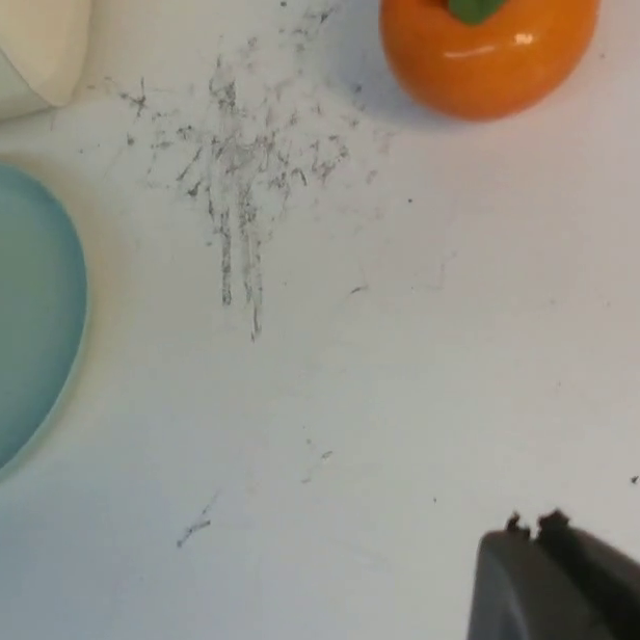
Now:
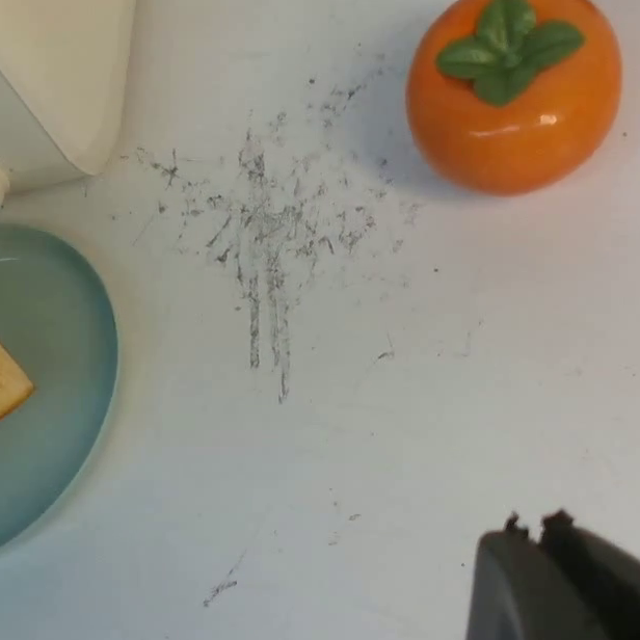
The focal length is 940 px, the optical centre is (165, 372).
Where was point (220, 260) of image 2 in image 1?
[191, 194]
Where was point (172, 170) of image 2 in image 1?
[141, 100]
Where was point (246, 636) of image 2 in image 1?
[219, 574]
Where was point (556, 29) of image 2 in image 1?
out of view
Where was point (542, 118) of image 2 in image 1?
[518, 38]
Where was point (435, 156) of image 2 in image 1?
[410, 80]
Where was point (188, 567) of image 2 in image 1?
[161, 507]
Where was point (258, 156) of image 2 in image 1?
[228, 84]
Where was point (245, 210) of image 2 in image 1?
[216, 141]
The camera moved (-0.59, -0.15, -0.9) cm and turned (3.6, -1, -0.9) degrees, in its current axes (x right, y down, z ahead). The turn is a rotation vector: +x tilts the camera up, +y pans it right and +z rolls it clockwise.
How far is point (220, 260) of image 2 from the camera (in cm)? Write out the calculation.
In image 1: (191, 194)
Lens distortion: small
Without the rotation = (191, 194) rotated by (-3.6, 1, 0.9) degrees = (209, 255)
Disparity in x = 209 - 220 = -11 px
Pixels from centre = 209 - 165 = 44 px
Depth = (focal length * move right - pixels from centre * move ahead) / disparity = (940 * (-0.59) - 44 * (-0.9)) / (-11) = (-554.6 - (-39.6)) / (-11) = -515 / (-11) = 46.8 cm
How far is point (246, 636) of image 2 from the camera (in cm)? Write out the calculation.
In image 1: (219, 574)
Lens distortion: small
Without the rotation = (219, 574) rotated by (-3.6, 1, 0.9) degrees = (233, 638)
Disparity in x = 233 - 246 = -13 px
Pixels from centre = 233 - 165 = 68 px
Depth = (focal length * move right - pixels from centre * move ahead) / disparity = (940 * (-0.59) - 68 * (-0.9)) / (-13) = (-554.6 - (-61.2)) / (-13) = -493.4 / (-13) = 38.0 cm
